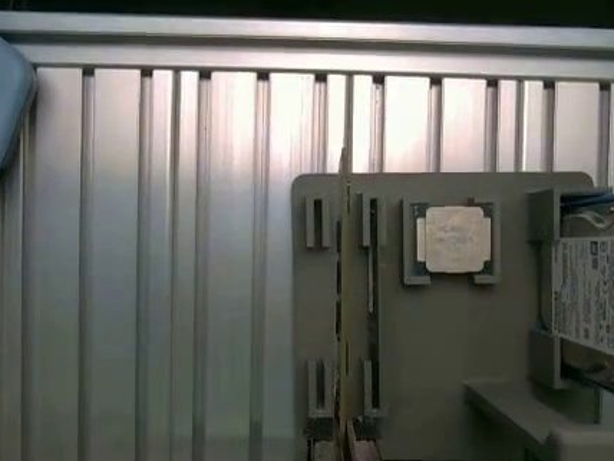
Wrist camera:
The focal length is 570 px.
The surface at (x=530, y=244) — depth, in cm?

The depth is 38.5 cm.

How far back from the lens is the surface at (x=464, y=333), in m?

About 0.381 m from the camera.

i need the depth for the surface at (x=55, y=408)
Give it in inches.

Maybe 15.0 in.

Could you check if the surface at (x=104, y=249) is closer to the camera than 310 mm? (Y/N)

N

